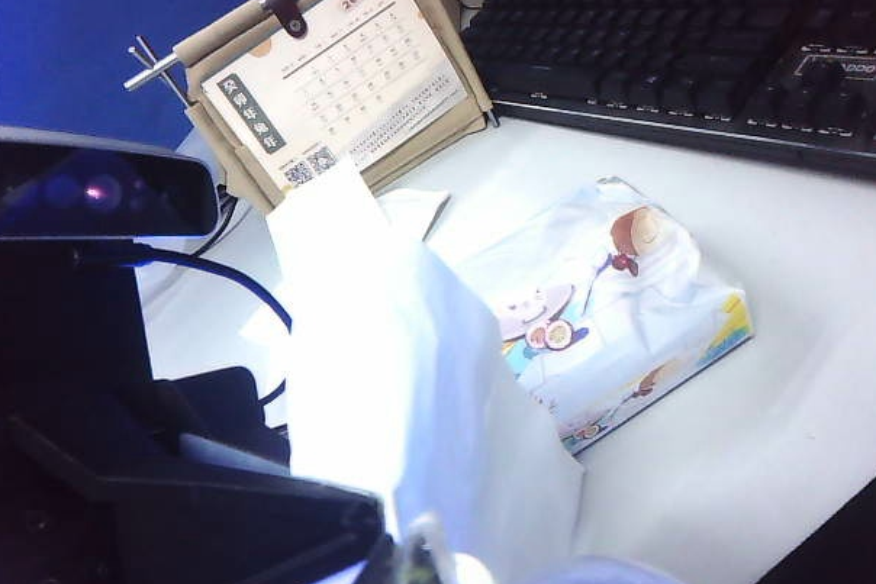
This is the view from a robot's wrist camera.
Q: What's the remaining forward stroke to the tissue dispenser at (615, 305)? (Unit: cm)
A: 16.5 centimeters
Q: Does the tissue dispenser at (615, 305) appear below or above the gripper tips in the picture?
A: Above
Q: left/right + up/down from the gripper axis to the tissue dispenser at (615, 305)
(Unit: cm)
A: 6.7 centimeters right, 6.5 centimeters down
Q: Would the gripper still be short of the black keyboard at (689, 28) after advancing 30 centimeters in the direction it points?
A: Yep
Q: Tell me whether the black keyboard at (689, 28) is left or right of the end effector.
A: Right
